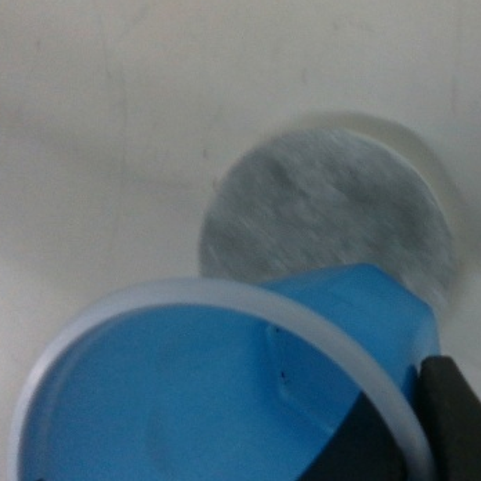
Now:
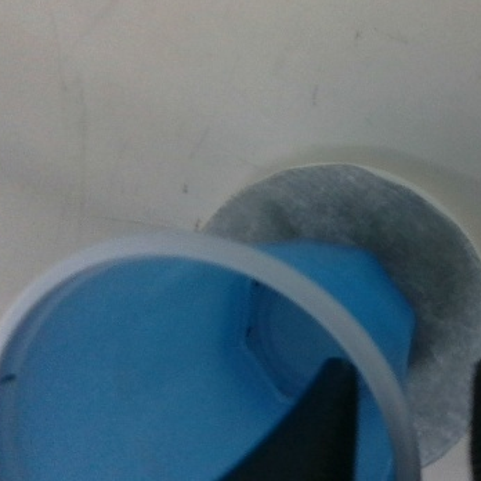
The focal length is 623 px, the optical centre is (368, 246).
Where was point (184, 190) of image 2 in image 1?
[204, 154]
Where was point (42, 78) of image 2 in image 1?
[91, 69]
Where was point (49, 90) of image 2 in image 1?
[97, 79]
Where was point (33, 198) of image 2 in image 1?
[85, 165]
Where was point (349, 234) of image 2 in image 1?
[332, 182]
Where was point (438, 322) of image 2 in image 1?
[403, 249]
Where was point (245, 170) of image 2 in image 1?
[251, 137]
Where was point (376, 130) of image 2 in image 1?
[353, 101]
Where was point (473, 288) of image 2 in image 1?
[429, 221]
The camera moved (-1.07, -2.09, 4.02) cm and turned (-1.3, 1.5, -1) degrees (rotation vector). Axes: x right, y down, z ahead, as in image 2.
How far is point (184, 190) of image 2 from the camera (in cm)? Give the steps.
Match in image 1: (204, 154)
Lens distortion: small
Corrected for the turn = (204, 154) rotated by (1.3, -1.5, 1) degrees = (188, 136)
Disparity in y = 136 - 190 = -54 px
Pixels from centre = 136 - 246 = -110 px
Depth = (focal length * move down - pixels from centre * move ahead) / disparity = (623 * (-2.09) - (-110) * 4.02) / (-54) = (-1302.07 - (-442.2)) / (-54) = -859.87 / (-54) = 15.9 cm
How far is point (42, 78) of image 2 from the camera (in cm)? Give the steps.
Match in image 1: (91, 69)
Lens distortion: small
Corrected for the turn = (91, 69) rotated by (1.3, -1.5, 1) degrees = (73, 46)
Disparity in y = 46 - 78 = -32 px
Pixels from centre = 46 - 246 = -200 px
Depth = (focal length * move down - pixels from centre * move ahead) / disparity = (623 * (-2.09) - (-200) * 4.02) / (-32) = (-1302.07 - (-804)) / (-32) = -498.07 / (-32) = 15.6 cm
